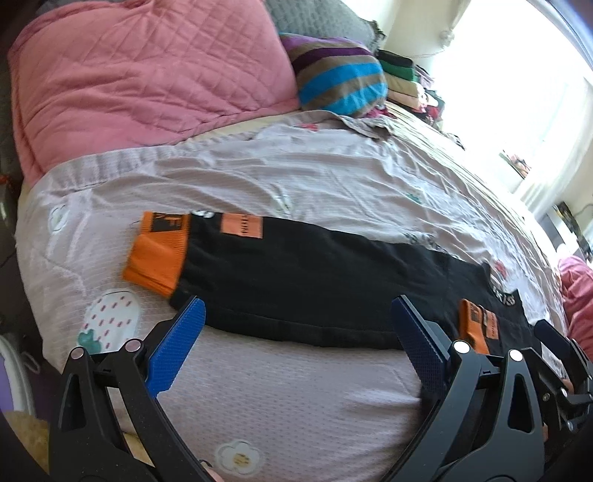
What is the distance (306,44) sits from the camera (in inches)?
20.37

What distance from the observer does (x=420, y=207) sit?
38.1 cm

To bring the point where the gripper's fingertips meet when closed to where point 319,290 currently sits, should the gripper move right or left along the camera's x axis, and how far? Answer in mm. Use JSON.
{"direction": "right", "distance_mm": 21}

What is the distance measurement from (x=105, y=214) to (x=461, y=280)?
0.474m

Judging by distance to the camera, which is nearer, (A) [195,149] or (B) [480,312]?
(B) [480,312]

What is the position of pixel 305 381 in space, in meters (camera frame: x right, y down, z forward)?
(0.007, 0.110, 0.148)

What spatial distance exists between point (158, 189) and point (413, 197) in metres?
0.434

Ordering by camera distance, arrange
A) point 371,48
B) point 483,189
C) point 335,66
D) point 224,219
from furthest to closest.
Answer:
point 371,48, point 483,189, point 335,66, point 224,219

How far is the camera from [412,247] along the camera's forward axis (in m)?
0.280

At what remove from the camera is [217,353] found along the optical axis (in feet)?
0.477

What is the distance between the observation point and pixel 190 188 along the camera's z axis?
0.240m

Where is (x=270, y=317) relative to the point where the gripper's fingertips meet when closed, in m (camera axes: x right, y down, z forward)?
(-0.020, 0.029, 0.041)

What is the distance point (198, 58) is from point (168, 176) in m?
0.279

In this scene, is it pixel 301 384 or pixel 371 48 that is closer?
pixel 301 384

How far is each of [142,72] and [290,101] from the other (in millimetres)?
406

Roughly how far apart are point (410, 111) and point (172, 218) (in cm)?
188.9

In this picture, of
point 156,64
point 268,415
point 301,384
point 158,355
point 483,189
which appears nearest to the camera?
point 158,355

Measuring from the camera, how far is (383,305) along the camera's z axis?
207 millimetres

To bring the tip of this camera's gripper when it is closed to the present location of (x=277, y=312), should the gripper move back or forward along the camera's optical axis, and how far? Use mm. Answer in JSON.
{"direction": "forward", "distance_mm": 45}

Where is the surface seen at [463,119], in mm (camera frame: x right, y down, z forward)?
(1953, -1369, 1871)

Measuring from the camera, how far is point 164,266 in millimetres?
162

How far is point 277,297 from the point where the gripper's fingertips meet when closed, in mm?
59

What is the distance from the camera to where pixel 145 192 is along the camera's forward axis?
8.53 inches

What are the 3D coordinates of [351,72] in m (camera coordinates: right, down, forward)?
(0.171, -0.506, 0.561)

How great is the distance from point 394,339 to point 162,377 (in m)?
0.191

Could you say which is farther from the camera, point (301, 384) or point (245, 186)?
point (245, 186)

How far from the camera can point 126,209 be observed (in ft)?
0.641
